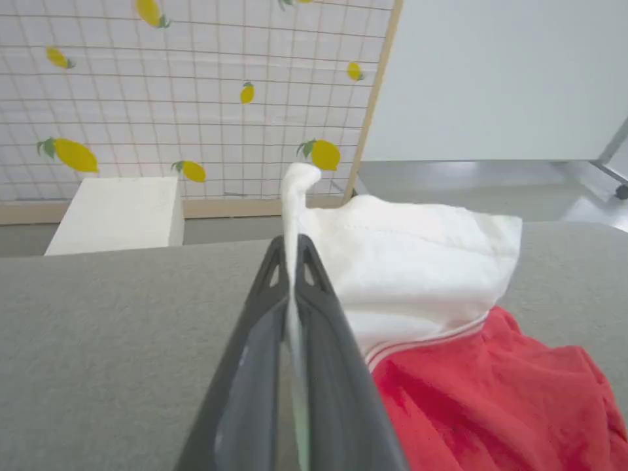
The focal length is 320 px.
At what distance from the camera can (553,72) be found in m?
1.068

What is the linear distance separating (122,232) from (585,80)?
1.508 metres

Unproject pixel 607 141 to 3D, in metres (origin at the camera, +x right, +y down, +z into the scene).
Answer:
(1.200, -0.385, 1.367)

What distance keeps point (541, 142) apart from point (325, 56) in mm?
1038

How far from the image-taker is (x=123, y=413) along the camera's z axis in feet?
0.648

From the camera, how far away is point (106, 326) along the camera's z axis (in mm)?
240

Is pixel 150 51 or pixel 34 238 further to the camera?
pixel 34 238

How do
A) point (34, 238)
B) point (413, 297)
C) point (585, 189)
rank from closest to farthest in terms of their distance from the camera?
point (413, 297) → point (34, 238) → point (585, 189)

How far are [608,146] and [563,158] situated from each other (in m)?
0.211

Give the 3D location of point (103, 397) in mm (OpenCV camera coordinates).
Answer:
(-142, 110, 201)

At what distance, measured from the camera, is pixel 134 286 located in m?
0.276

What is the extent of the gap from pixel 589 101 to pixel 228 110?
1303mm

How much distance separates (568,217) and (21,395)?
1.512 m

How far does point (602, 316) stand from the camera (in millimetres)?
348

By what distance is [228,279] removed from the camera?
0.982ft

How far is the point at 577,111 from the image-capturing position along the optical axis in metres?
1.214

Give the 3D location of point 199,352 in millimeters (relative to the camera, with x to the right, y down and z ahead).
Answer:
(-88, 89, 238)

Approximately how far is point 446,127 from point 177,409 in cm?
116.0

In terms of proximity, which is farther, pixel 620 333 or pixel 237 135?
pixel 237 135

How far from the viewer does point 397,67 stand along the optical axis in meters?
0.918

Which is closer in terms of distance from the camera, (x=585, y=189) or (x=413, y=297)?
(x=413, y=297)

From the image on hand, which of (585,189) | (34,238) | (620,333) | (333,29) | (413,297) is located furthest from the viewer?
(585,189)

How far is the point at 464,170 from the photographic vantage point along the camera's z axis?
1342 millimetres
